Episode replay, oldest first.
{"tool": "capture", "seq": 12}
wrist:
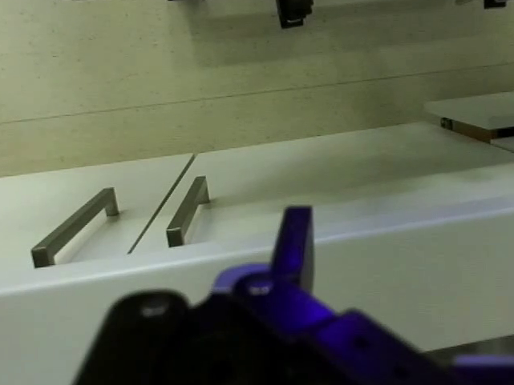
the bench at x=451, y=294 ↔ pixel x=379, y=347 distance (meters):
0.36
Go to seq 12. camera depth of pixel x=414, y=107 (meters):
1.32
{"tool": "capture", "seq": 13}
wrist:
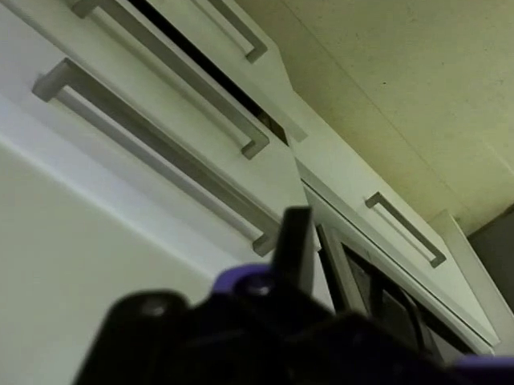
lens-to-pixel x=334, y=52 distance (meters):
1.33
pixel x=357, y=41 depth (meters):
1.31
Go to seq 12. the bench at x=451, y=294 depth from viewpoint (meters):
0.43
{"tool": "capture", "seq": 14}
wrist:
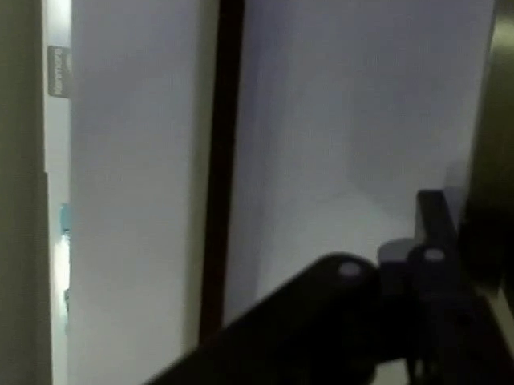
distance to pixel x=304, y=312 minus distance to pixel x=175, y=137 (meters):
-0.05
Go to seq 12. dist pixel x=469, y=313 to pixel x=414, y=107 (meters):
0.95
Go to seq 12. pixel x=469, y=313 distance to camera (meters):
0.43
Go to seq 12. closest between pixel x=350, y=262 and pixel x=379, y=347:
pixel x=379, y=347
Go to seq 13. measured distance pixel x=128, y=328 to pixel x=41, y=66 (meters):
0.41
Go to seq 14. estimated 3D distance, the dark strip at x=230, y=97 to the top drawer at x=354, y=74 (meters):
0.04
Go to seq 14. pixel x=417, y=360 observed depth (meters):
0.11
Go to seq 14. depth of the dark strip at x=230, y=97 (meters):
0.17
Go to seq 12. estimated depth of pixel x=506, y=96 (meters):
1.13
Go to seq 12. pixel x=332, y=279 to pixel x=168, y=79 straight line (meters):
0.96
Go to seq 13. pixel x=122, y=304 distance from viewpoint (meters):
0.12
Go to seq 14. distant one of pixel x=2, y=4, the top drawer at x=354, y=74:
pixel x=2, y=4
